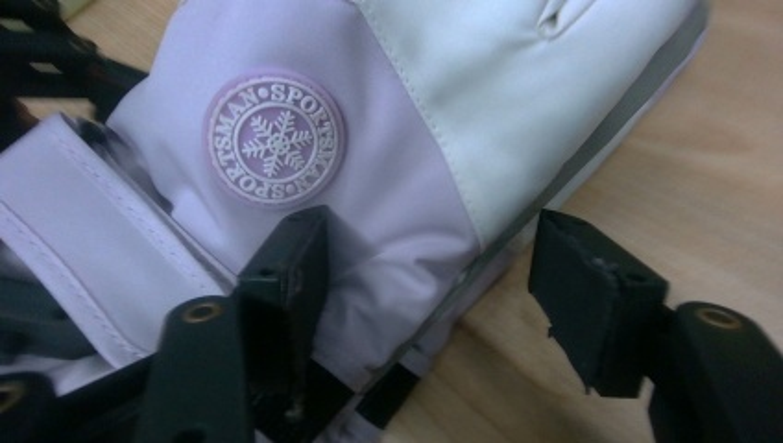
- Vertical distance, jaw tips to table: 18 millimetres
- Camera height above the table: 122 millimetres
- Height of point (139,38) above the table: 0 millimetres
